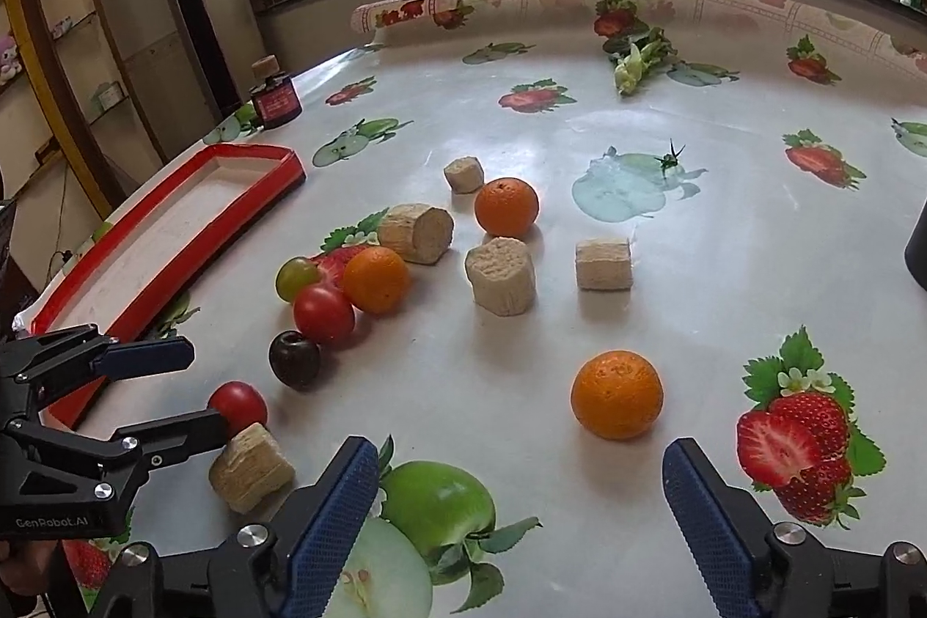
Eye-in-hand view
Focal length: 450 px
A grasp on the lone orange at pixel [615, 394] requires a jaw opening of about 3.5 cm.
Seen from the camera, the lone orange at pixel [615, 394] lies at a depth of 15.9 cm.
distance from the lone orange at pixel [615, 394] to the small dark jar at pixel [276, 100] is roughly 53.6 cm
